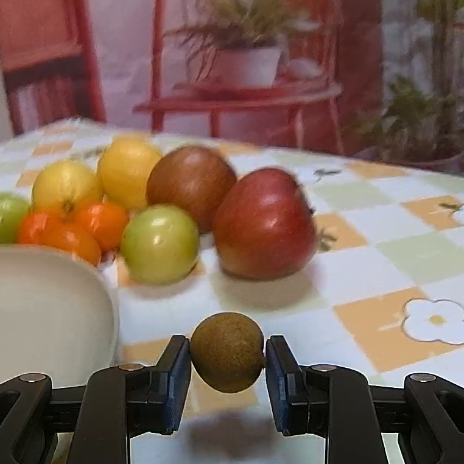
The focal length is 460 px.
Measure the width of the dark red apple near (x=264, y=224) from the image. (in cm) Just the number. 5.6
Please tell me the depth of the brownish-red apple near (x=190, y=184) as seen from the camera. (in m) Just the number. 0.298
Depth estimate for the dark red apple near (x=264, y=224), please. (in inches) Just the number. 9.2
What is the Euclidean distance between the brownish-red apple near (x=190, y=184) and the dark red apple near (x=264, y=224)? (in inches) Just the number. 3.2
